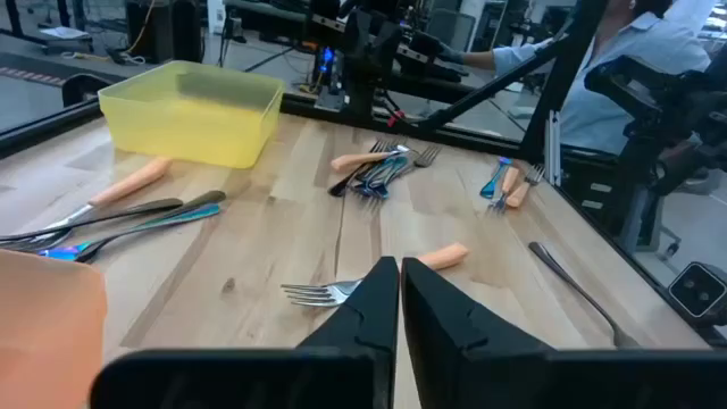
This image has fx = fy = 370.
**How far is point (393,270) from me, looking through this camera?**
9.4 centimetres.

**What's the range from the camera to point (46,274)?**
Around 18.6 centimetres.

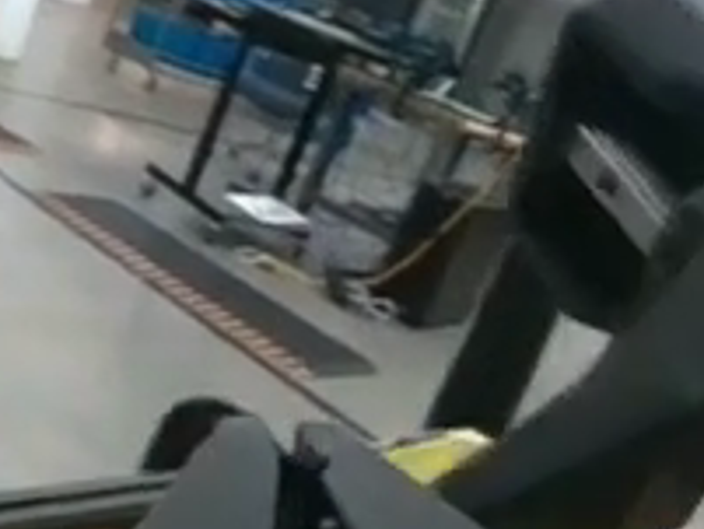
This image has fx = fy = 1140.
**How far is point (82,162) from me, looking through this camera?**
499.0 centimetres.

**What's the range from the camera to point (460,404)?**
Around 207.3 centimetres.

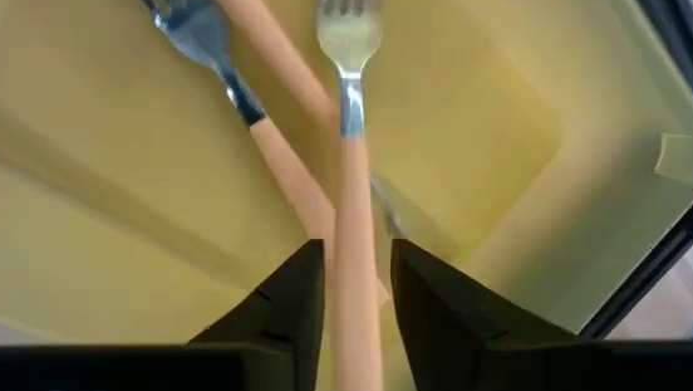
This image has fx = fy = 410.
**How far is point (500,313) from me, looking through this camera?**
6.8 centimetres.

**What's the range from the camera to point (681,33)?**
Around 21.5 centimetres.

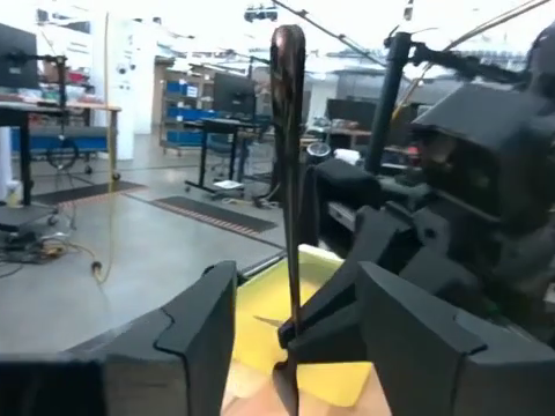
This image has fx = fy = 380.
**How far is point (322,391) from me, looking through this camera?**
40.7 centimetres.

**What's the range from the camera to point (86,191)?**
Around 417.4 centimetres.

